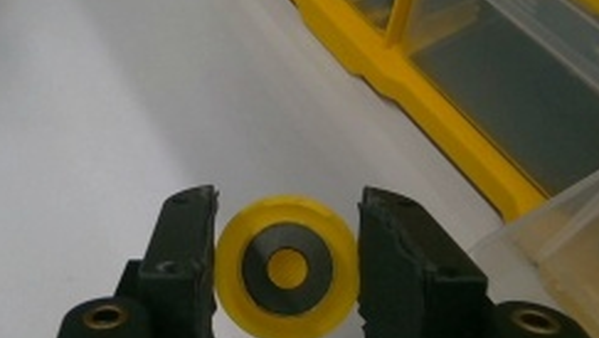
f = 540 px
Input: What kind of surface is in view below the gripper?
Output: A plain white or light grey surface
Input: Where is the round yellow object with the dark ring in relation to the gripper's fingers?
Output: The round yellow object is between the gripper's two black fingers.
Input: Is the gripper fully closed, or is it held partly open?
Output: Partly open, around an object
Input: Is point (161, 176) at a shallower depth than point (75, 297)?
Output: nope
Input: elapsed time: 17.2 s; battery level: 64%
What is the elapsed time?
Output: The elapsed time is 17.2 s.
